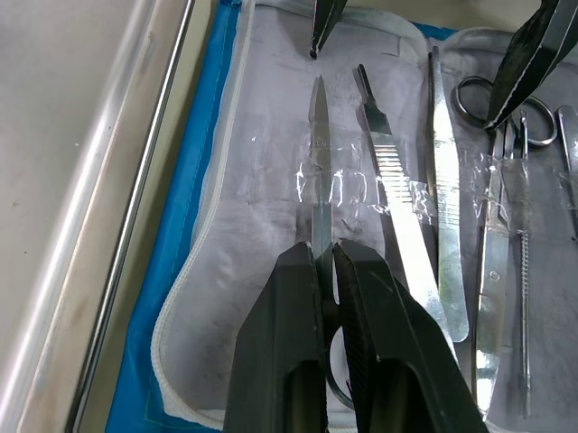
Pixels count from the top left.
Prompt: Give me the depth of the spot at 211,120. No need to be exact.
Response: 13 cm

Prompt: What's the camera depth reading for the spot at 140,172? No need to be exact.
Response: 12 cm

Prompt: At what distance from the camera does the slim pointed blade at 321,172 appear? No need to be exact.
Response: 13 cm

